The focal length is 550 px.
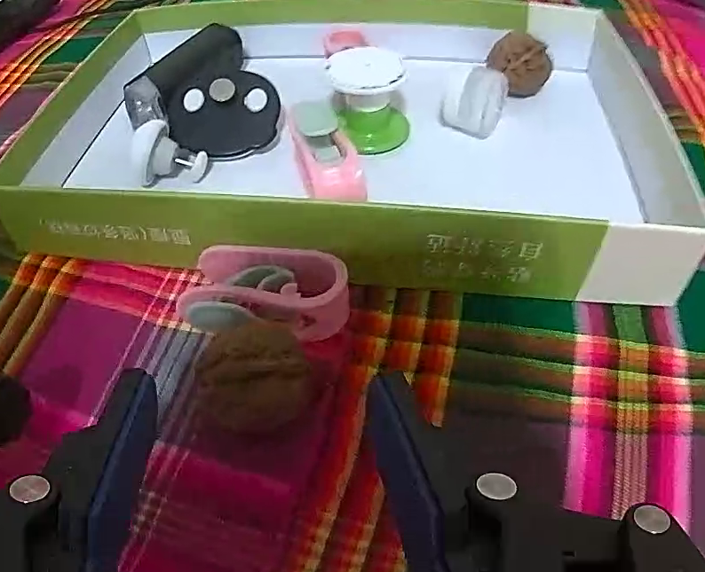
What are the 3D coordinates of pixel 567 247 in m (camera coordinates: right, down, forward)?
(0.061, -0.010, 0.146)

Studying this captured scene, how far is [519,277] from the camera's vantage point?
158mm

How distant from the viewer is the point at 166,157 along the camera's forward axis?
0.634 feet

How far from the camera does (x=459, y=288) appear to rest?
0.544 feet

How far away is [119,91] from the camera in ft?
0.794

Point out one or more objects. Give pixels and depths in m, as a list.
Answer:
- walnut (252, 373): 0.130 m
- pink clip (269, 293): 0.150 m

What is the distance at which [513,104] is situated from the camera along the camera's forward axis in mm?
229

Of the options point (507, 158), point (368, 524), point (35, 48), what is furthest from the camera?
point (35, 48)

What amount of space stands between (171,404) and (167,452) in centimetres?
1.5

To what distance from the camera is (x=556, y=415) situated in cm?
14.2

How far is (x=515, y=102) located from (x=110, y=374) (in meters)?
0.200

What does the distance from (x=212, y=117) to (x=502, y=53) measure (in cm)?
12.8

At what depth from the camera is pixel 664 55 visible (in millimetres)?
267

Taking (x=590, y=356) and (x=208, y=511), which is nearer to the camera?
(x=208, y=511)

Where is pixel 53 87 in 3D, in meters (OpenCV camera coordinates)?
(-0.173, -0.117, 0.271)

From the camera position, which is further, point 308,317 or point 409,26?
point 409,26

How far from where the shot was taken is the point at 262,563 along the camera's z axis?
0.120 metres

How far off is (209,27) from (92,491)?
227 mm
